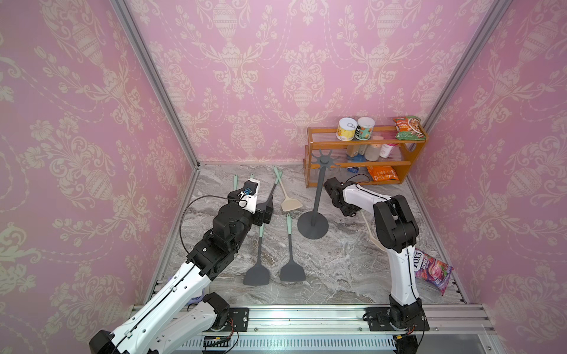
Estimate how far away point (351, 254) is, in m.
0.90
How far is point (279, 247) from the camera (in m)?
0.92
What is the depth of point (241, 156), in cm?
122.9
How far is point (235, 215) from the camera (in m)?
0.51
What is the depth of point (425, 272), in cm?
81.3
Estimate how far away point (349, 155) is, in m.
1.04
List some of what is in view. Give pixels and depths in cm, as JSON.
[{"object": "mint grey ladle", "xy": [258, 274], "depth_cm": 85.5}, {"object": "mint grey solid spatula", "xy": [293, 271], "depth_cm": 83.5}, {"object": "yellow pineapple can", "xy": [345, 131], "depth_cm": 87.4}, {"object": "white pink bottle", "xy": [386, 148], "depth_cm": 98.5}, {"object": "pink lid white jar", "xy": [372, 152], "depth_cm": 100.7}]
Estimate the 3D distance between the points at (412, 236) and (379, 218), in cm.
10.1
